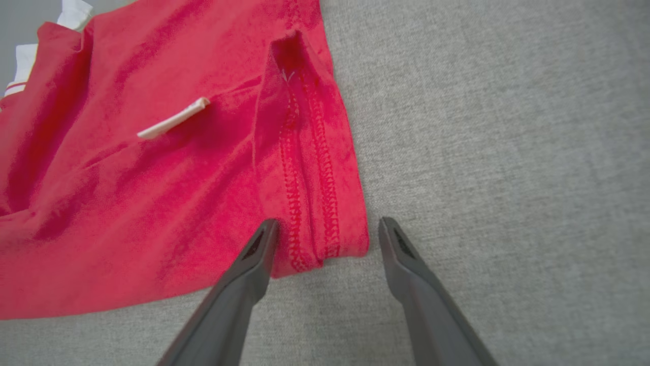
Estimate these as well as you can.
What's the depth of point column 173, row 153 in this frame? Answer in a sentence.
In camera coordinates, point column 173, row 153 has a depth of 13.5 cm.

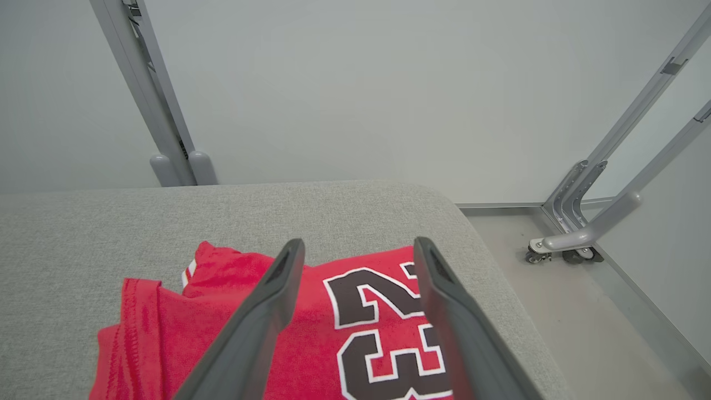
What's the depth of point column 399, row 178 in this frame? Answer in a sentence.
In camera coordinates, point column 399, row 178 has a depth of 68.1 cm.

